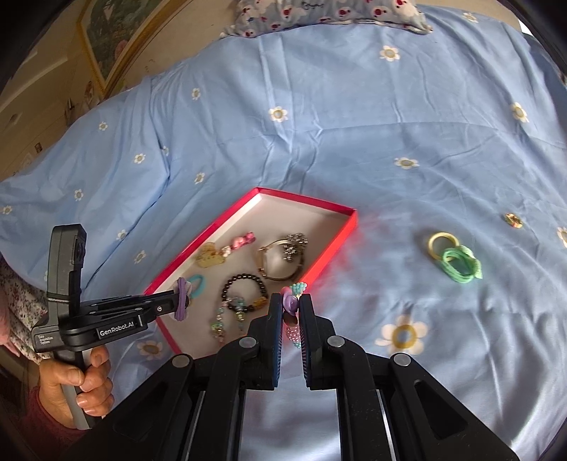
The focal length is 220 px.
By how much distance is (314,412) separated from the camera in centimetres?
14.0

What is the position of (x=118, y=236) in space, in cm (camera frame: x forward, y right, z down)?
(58.7, -58.7, -2.2)

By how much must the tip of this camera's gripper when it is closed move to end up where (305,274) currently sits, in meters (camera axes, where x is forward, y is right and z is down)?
(0.105, 0.018, -0.002)

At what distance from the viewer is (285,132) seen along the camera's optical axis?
485 mm

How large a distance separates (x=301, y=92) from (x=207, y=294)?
492mm

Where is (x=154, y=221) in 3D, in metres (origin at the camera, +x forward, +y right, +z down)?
(0.588, -0.417, -0.069)

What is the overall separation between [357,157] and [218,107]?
1.440 ft

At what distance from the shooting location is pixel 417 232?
23.8 centimetres

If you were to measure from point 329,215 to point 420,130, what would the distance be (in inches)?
11.01

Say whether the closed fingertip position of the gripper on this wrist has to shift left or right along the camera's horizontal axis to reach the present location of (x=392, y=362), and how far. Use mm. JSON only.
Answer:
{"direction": "right", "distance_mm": 34}

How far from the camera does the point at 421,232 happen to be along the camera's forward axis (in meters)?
0.23

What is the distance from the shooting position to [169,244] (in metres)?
0.45

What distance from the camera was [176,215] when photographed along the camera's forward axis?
1.782 ft

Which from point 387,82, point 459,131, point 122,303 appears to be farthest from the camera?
point 387,82

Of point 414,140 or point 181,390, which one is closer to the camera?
point 181,390

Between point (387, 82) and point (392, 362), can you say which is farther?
point (387, 82)

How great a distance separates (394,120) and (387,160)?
0.375 feet

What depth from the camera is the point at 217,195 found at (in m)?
0.54

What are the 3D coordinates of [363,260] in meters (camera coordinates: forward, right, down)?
(0.250, 0.090, 0.021)

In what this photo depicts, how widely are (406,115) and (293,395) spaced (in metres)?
0.51

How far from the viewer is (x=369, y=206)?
29.6 centimetres

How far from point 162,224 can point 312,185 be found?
0.43 meters

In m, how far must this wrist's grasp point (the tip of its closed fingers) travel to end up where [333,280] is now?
0.13

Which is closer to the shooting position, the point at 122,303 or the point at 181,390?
the point at 181,390

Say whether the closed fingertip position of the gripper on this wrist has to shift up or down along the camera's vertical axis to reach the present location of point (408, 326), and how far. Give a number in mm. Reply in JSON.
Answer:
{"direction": "down", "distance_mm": 44}

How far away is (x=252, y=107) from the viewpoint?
1.604 feet

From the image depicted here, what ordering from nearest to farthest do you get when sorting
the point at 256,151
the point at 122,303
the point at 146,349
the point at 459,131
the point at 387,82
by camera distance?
the point at 122,303, the point at 146,349, the point at 459,131, the point at 387,82, the point at 256,151
